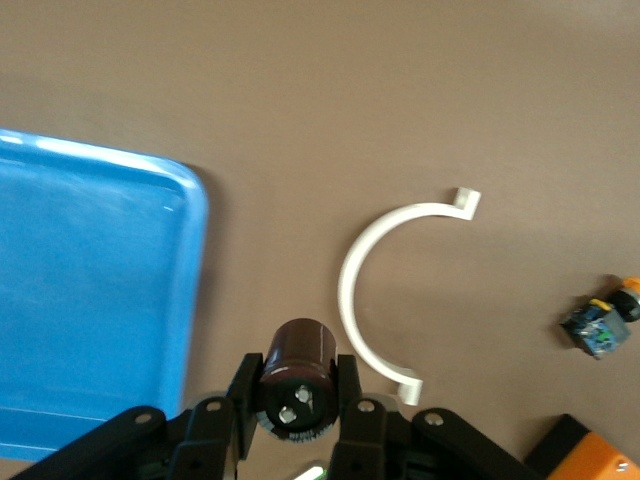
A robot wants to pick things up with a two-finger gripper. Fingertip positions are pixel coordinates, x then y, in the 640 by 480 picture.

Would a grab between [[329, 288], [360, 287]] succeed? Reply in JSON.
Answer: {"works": true}

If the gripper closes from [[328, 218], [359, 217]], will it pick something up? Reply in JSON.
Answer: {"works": false, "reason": "misses"}

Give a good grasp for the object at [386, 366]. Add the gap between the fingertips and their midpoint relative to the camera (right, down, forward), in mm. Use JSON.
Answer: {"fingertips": [[326, 270], [364, 279]], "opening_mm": 34, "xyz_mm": [20, 27, 342]}

